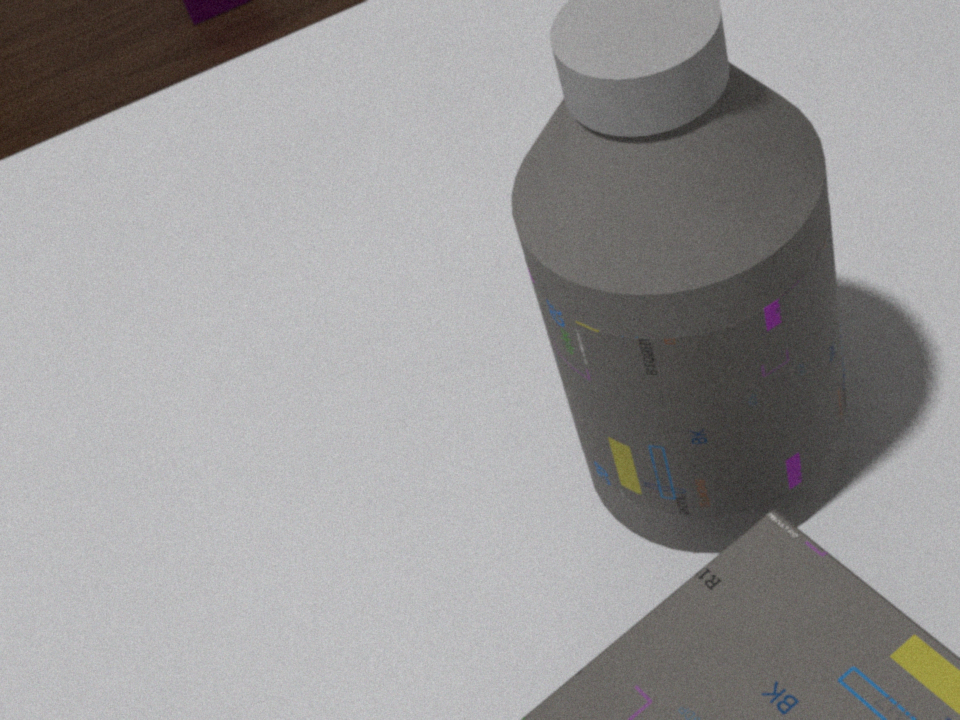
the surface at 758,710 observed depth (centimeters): 28.7
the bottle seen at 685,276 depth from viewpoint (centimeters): 27.9
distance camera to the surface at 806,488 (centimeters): 33.6
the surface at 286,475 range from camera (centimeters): 38.6
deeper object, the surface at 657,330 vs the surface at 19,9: surface at 19,9
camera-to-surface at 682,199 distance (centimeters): 27.6
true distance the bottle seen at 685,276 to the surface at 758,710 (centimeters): 8.1
